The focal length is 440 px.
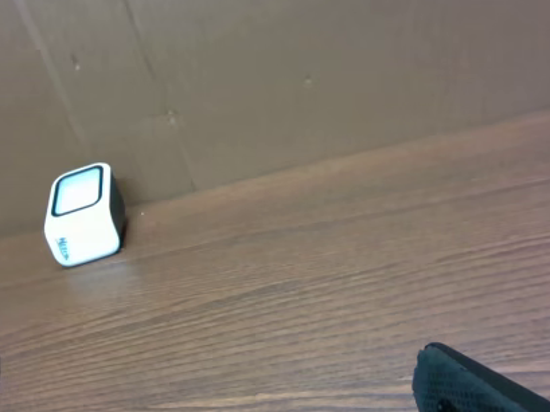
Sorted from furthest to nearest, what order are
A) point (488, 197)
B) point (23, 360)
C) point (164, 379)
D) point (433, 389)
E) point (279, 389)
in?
1. point (488, 197)
2. point (23, 360)
3. point (164, 379)
4. point (279, 389)
5. point (433, 389)

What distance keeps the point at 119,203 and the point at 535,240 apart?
0.47 m

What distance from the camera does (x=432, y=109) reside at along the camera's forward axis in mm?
590

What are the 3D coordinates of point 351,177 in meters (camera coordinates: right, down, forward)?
(0.092, -0.035, 0.563)

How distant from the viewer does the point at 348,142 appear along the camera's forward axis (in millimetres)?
613

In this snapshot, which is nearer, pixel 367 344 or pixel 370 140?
pixel 367 344

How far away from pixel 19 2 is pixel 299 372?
558mm

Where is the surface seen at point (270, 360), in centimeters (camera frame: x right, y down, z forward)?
(-0.4, 11.7, 33.2)

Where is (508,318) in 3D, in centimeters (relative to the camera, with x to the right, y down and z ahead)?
(15.7, 7.7, 32.3)

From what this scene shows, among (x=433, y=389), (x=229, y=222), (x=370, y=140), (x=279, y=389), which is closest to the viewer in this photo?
(x=433, y=389)

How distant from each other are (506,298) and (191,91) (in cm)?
42.8

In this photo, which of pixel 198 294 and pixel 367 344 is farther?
pixel 198 294

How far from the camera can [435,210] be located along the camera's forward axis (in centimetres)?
45.7

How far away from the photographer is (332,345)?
33.3cm

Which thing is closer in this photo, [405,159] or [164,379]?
[164,379]

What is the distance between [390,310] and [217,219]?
0.870 ft

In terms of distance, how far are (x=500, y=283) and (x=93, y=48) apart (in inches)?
20.75

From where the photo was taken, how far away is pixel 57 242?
1.679 ft

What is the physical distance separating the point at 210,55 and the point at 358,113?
0.679ft

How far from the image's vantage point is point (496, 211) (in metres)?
0.43

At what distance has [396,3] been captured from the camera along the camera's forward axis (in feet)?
1.74

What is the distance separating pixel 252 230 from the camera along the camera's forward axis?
507mm

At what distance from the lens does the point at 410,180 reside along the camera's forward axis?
0.52m
